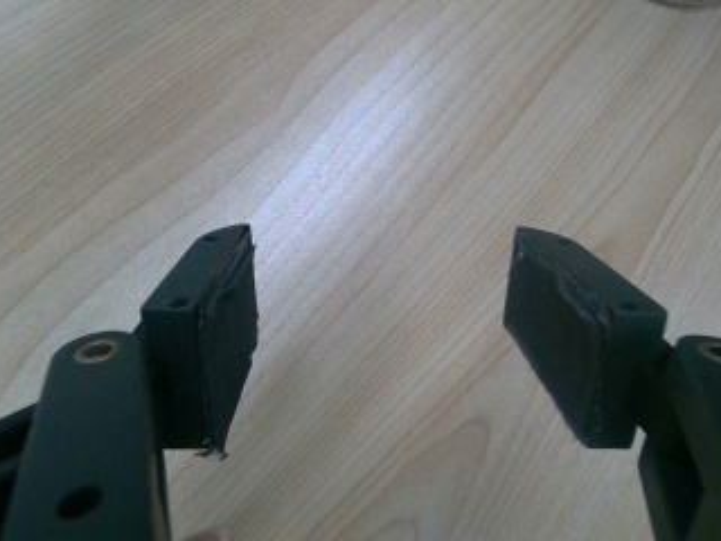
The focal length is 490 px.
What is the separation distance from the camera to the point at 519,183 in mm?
182

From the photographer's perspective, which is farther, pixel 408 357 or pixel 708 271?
pixel 708 271

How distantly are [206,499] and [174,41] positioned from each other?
158 mm

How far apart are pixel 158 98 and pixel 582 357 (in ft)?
0.524

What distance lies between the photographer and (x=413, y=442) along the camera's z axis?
148 mm

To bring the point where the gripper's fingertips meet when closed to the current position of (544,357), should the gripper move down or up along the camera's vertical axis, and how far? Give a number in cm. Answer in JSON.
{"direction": "down", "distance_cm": 2.2}

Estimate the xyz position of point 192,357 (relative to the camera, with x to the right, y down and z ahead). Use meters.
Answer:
(-0.026, 0.014, 0.076)

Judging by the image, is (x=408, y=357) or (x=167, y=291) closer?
(x=167, y=291)

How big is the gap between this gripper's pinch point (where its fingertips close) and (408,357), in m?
0.059

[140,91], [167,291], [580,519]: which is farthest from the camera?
[140,91]

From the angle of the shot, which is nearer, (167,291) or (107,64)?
(167,291)

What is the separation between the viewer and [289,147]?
173mm

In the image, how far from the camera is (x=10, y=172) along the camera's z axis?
15.6cm

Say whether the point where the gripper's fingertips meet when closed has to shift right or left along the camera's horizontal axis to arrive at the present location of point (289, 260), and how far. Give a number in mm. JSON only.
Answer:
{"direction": "left", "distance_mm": 26}

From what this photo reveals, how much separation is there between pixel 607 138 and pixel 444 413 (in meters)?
0.127

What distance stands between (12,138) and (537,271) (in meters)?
0.169

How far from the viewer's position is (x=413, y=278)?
16.4 centimetres

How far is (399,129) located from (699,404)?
0.461 feet

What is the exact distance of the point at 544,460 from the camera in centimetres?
15.2

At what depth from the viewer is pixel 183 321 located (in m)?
0.075

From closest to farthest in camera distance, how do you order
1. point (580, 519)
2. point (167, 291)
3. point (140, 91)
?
point (167, 291) → point (580, 519) → point (140, 91)

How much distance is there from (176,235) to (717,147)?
21.3cm

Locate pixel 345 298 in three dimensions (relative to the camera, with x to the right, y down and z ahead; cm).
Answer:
(-0.5, 0.9, 15.9)

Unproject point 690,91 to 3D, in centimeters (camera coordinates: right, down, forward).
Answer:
(14.0, -7.6, 20.8)

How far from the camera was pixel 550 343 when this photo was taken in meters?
0.094

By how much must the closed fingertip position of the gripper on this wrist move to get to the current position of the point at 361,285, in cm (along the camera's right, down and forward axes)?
(-0.2, 0.9, 5.3)

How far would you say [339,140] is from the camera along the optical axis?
6.95 inches
